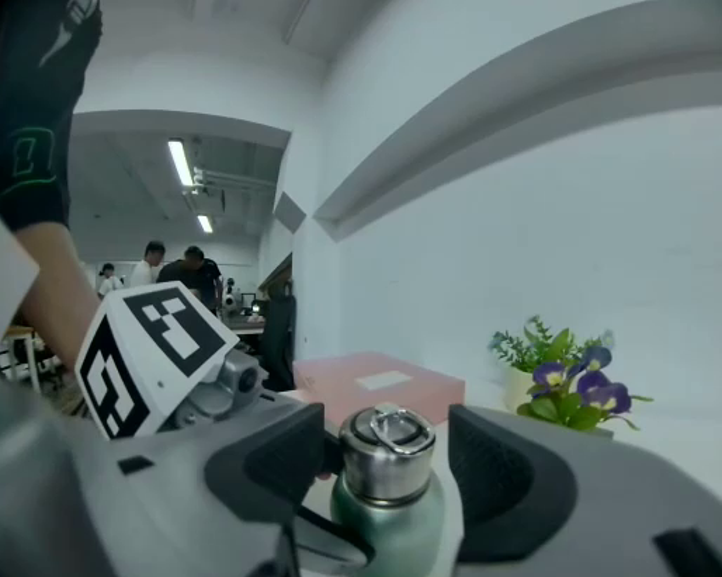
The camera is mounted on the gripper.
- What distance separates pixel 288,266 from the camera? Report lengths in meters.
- Estimated at 2.636 meters.
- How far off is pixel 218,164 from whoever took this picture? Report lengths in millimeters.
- I'd say 2716 millimeters.
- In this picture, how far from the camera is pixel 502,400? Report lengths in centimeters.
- About 34.2 centimeters from the camera.
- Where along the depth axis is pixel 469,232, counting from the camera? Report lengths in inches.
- 20.4 inches from the camera.
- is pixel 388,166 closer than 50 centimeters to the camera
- nope
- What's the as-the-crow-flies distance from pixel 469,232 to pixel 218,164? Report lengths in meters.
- My estimate is 3.718 meters.
